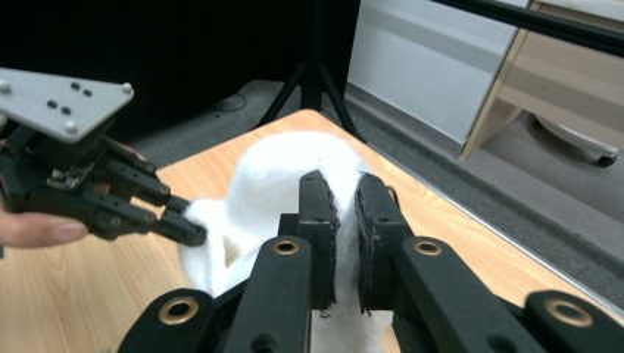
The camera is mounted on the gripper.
How far off is pixel (489, 239) from whoever took this picture?
a. 43.4 cm
b. 61.8 cm
Answer:
a.
how far is it pixel (489, 239) to pixel (331, 58)
a. 35.6 cm
b. 65.0 cm
c. 118.8 cm
d. 19.5 cm
Answer:
c.
What's the camera depth reading for pixel (144, 268)?
a. 61.0 cm
b. 38.6 cm
Answer:
b.
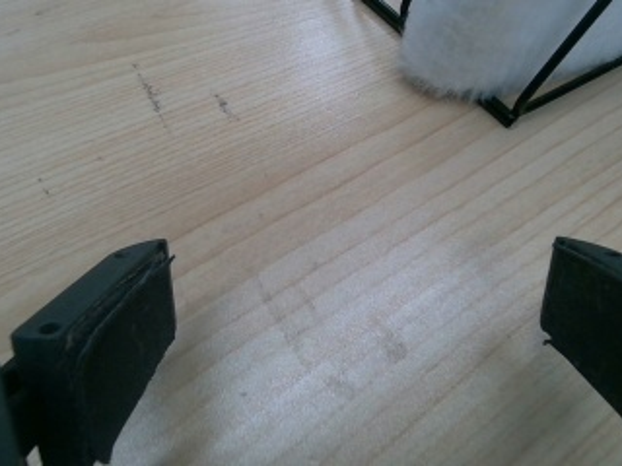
How far off is pixel (554, 404) from whoever took this picture?
a. 10.1 cm
b. 16.3 cm
Answer:
a.
how far is it pixel (105, 150) to pixel (364, 96)
a. 19.1 cm
b. 9.2 cm
Answer:
b.
What's the camera depth reading for pixel (105, 150)?
a. 25.9 cm
b. 47.1 cm
c. 85.8 cm
d. 14.2 cm
Answer:
d.
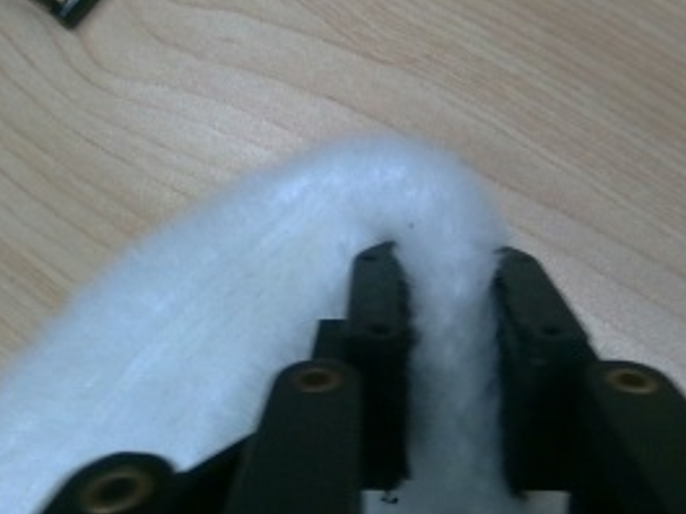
How far off is pixel (32, 380) from whoever took this picture?
a. 5.1 cm
b. 8.1 cm
c. 12.9 cm
d. 20.4 cm
Answer:
c.
how far is it pixel (575, 211) to pixel (180, 175)
a. 18.5 cm
b. 9.0 cm
Answer:
b.
What's the camera depth reading for pixel (526, 385)?
a. 7.2 cm
b. 10.7 cm
c. 3.3 cm
d. 4.9 cm
Answer:
a.
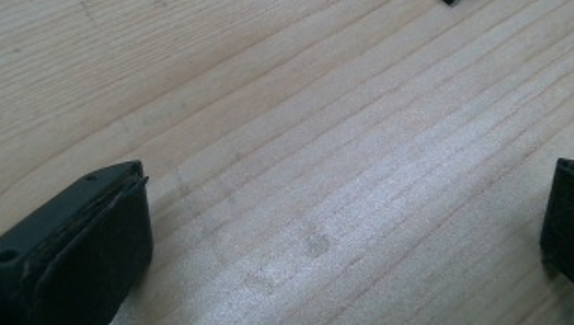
How far off is pixel (543, 220) from whoever took this picture?
a. 41.7 cm
b. 9.8 cm
c. 20.2 cm
Answer:
b.
how far is it pixel (355, 283) to pixel (300, 21)
a. 8.2 cm
b. 33.2 cm
c. 16.5 cm
d. 66.6 cm
Answer:
a.
What's the camera depth reading for pixel (259, 88)?
a. 17.1 cm
b. 8.2 cm
c. 11.9 cm
Answer:
c.
